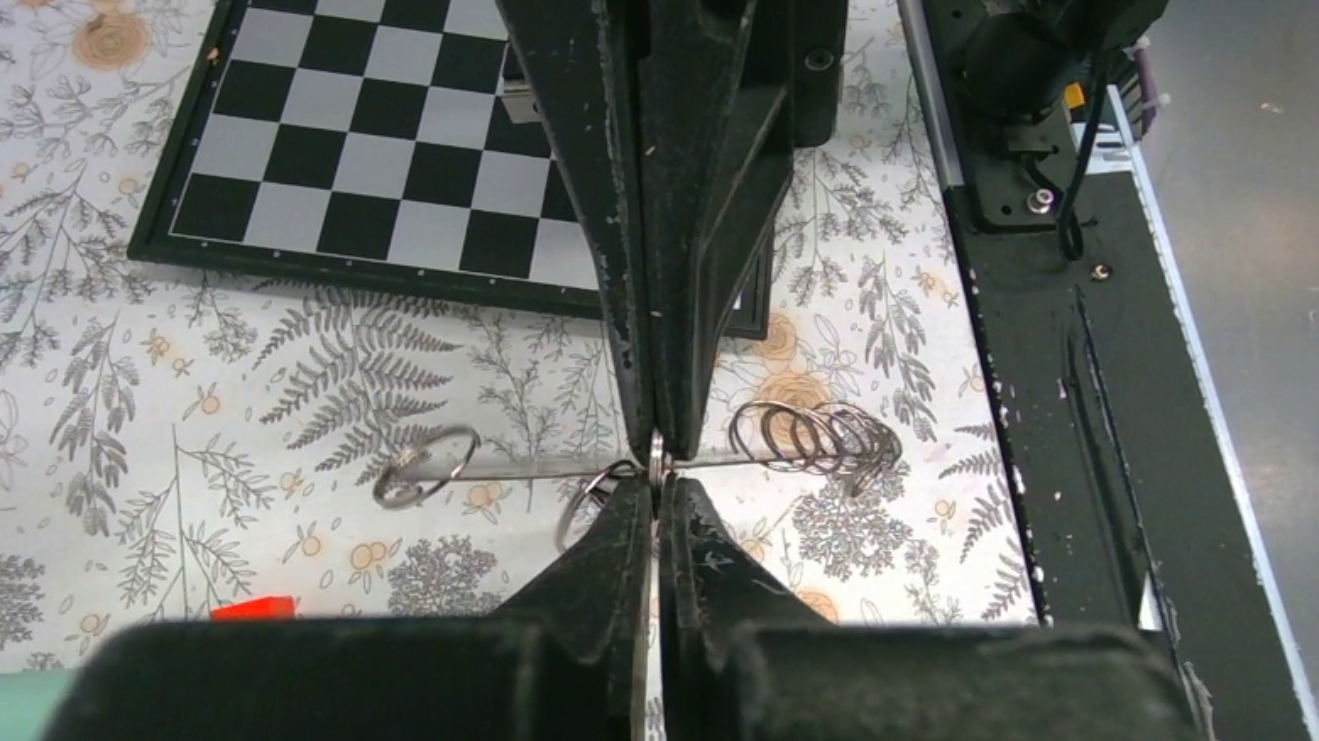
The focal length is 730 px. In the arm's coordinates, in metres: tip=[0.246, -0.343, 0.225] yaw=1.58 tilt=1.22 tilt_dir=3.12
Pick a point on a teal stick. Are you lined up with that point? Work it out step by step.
Teal stick: at (2, 701)
Spot straight below the gripper: (637, 590)
Error right in the image ≈ -0.247 m
Error up in the image ≈ -0.047 m
Image right, in the arm's axes = (cos(yaw), sin(yaw)) = (cos(1.58), sin(1.58)) = (-0.009, 1.000)
Image up, in the arm's axes = (-sin(yaw), cos(yaw)) = (-1.000, -0.009)
Move = error right × image right + error up × image up = -0.247 × (-0.009, 1.000) + (-0.047) × (-1.000, -0.009) = (0.049, -0.247) m
Target = tip + move = (0.246, -0.343) + (0.049, -0.247) = (0.295, -0.590) m
Length of the move = √(0.049² + (-0.247)²) = 0.252 m
Lined up (within 0.02 m)? 0.252 ≥ 0.02, so no
